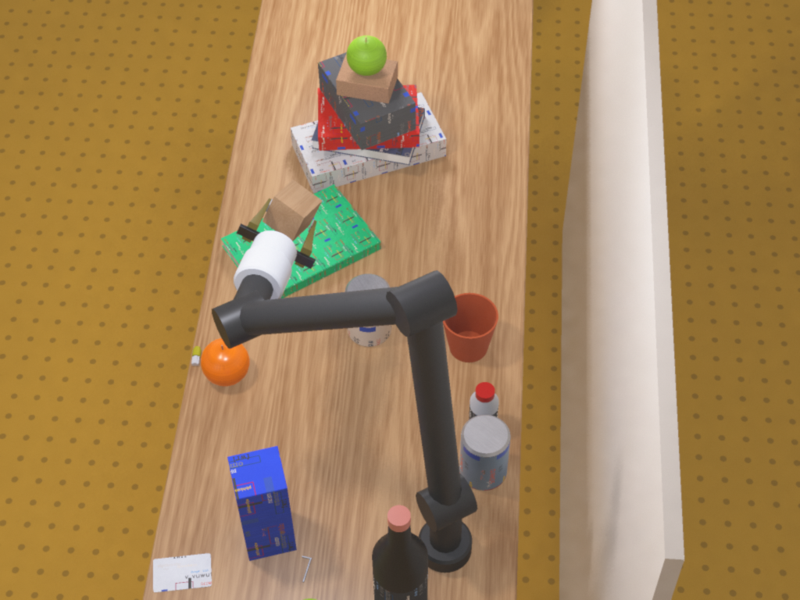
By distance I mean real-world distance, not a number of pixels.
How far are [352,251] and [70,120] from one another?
5.471 feet

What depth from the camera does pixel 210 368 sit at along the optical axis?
2.239 metres

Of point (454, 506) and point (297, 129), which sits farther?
point (297, 129)

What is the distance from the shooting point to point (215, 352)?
224.1cm

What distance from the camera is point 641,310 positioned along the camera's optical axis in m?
1.789

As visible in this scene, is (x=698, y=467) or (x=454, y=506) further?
(x=698, y=467)

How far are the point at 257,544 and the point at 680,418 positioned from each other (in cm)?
145.3

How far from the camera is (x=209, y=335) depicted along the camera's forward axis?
234.8 centimetres

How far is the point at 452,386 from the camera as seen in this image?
89.87 inches

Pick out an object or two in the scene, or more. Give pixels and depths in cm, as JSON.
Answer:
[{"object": "cube", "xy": [292, 210], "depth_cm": 208.4}, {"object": "bottle", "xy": [400, 561], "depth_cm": 185.8}]

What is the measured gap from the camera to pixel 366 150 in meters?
2.508

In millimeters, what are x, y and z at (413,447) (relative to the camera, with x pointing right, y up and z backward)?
(22, -232, -2215)

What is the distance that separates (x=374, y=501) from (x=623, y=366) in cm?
45.9

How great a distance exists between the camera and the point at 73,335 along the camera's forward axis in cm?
339.4

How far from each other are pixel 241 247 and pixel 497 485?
629mm

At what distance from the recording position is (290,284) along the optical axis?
238.4 centimetres

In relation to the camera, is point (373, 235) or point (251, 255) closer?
point (251, 255)

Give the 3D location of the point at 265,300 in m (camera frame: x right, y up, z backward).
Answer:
(-0.182, -0.001, -1.901)
